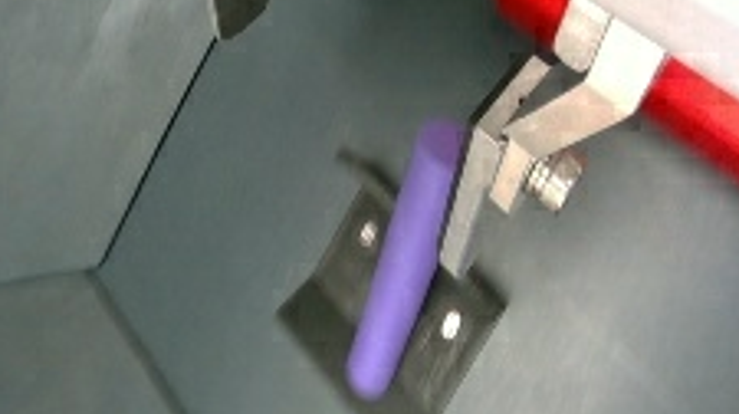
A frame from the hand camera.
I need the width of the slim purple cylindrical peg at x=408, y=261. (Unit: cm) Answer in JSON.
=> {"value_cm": 3.1}
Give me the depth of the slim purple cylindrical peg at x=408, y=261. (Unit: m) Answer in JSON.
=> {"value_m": 0.282}
